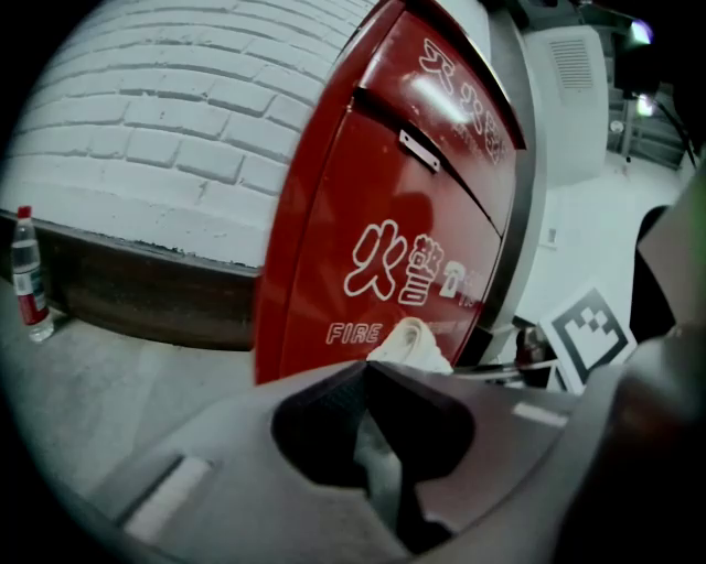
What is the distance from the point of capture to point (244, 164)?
0.718 ft

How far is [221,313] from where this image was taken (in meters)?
0.25

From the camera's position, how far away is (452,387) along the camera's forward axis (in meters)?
0.06

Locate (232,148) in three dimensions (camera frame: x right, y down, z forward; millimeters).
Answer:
(-212, -222, 198)

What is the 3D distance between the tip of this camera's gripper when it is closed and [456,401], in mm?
68

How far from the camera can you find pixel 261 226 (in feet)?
0.86

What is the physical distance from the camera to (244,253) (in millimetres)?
259

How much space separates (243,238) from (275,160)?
0.15 metres

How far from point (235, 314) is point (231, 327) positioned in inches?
1.17

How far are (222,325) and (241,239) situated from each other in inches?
6.37

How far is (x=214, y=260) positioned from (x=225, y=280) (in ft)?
0.13

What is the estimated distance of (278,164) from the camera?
247 millimetres

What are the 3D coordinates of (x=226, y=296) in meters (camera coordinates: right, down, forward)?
(-0.229, 0.033, 0.248)

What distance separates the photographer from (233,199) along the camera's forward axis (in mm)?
228

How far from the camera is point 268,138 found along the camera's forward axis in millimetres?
223

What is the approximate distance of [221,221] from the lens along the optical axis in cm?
22.7

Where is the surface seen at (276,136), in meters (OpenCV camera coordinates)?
(-0.146, -0.257, 0.227)

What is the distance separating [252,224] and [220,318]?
181mm
